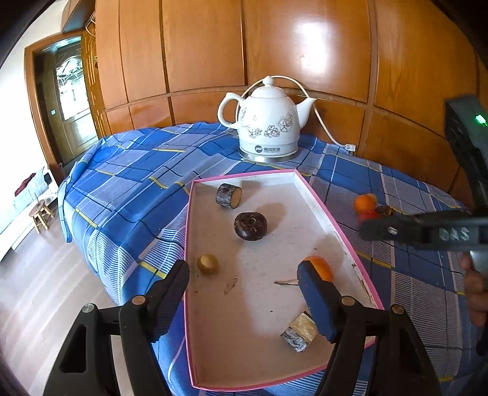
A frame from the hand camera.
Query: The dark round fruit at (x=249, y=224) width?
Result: 0.042 m
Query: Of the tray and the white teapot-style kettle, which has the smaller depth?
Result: The tray
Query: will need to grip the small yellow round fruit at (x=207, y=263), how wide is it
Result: 0.024 m
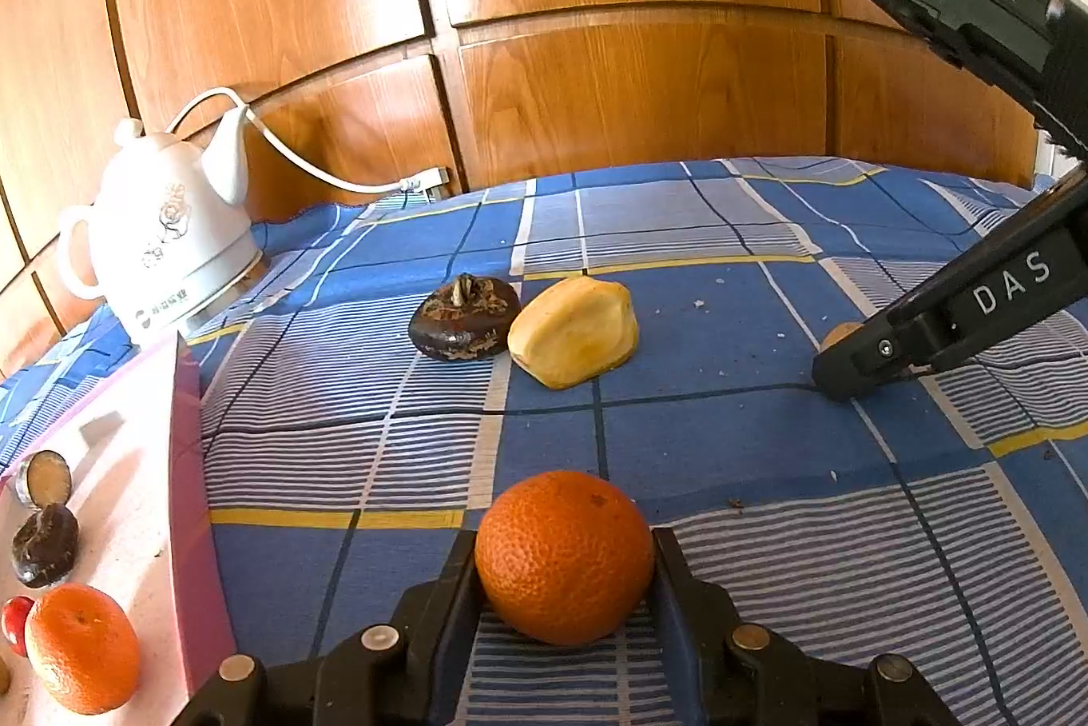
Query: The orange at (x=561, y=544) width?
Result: 0.036 m
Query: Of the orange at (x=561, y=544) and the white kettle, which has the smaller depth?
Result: The orange
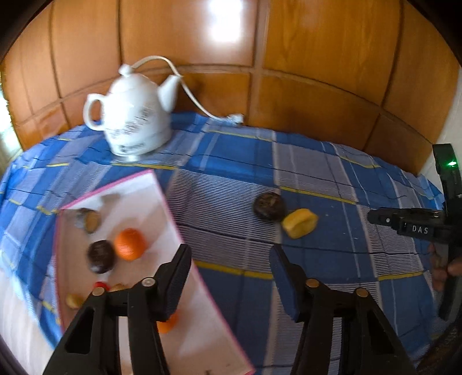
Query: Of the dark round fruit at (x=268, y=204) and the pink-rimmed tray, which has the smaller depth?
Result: The pink-rimmed tray
